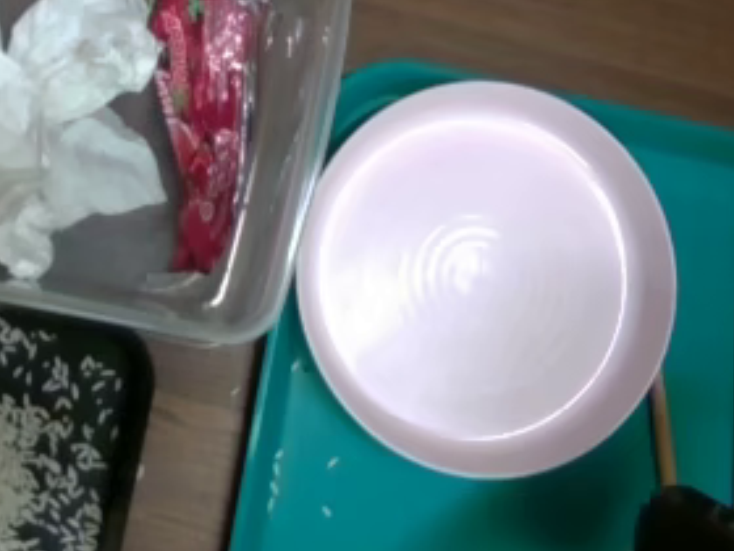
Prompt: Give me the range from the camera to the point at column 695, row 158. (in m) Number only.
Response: 0.470

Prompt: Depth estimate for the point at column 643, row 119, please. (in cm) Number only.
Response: 45.5

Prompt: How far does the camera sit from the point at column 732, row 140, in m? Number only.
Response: 0.465

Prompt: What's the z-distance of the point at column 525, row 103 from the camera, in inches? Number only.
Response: 16.8

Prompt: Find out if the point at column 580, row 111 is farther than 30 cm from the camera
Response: Yes.

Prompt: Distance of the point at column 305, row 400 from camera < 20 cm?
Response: No.

